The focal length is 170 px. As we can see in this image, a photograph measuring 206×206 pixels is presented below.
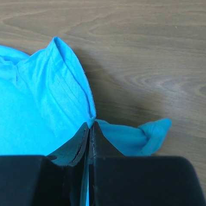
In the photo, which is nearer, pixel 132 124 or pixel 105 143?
pixel 105 143

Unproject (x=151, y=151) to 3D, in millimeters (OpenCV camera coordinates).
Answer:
(59, 59, 211)

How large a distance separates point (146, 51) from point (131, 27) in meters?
0.040

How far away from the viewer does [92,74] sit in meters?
0.253

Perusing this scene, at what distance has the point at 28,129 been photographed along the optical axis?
0.928 feet

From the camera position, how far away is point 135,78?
236 millimetres

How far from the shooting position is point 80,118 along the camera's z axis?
8.99 inches

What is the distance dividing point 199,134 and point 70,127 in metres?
0.168

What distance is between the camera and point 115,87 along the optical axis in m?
0.243

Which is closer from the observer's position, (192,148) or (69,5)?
(192,148)

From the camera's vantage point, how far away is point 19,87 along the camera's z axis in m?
0.279

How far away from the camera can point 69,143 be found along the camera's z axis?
0.095 metres

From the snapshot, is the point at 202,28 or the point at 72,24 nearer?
the point at 202,28

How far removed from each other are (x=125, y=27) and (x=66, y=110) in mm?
142

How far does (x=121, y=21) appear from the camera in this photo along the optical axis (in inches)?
9.51

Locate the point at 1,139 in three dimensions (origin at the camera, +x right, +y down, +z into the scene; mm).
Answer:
(-185, 66, 300)

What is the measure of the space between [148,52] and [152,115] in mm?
85

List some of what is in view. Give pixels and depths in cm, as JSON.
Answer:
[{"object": "t-shirt", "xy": [44, 111], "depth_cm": 25.9}]
